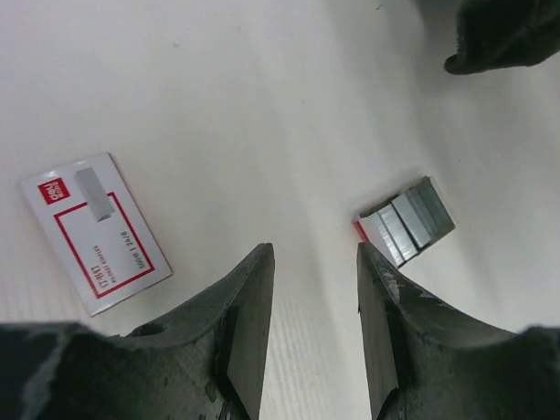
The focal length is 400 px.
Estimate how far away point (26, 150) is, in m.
0.19
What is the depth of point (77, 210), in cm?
17.9
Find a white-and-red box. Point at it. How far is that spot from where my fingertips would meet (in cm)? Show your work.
Where the fingertips would meet: at (315, 251), depth ≈ 14.9 cm
White-and-red box: at (79, 196), depth ≈ 18.0 cm
Ahead = object depth - fingertip depth = 18.0 - 14.9 = 3.1 cm
Right of the fingertips ≈ -10.9 cm
Down from the fingertips ≈ -2.1 cm
Straight-line distance = √(ahead² + right² + down²) = √(3.1² + (-10.9)² + (-2.1)²) = 11.5 cm
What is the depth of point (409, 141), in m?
0.29
